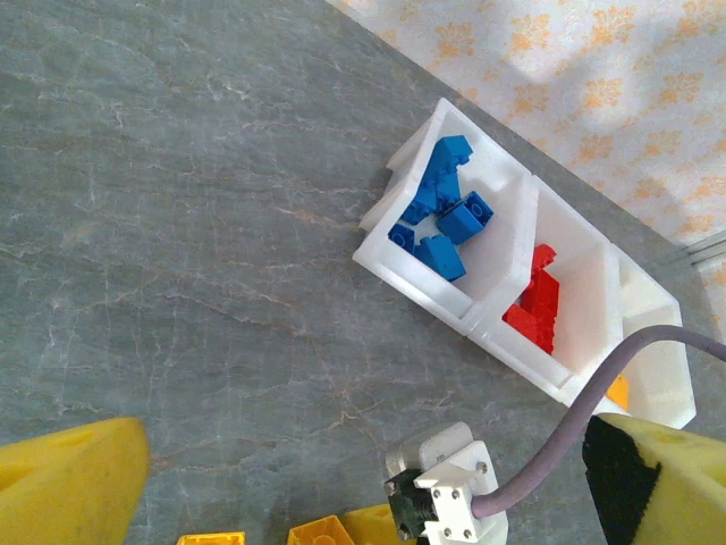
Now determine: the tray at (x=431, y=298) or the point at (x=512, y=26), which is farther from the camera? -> point at (x=512, y=26)
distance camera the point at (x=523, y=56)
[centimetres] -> 58.2
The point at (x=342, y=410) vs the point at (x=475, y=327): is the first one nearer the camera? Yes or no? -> Yes
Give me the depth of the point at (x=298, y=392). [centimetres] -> 30.6
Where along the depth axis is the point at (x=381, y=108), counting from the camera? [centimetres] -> 49.3
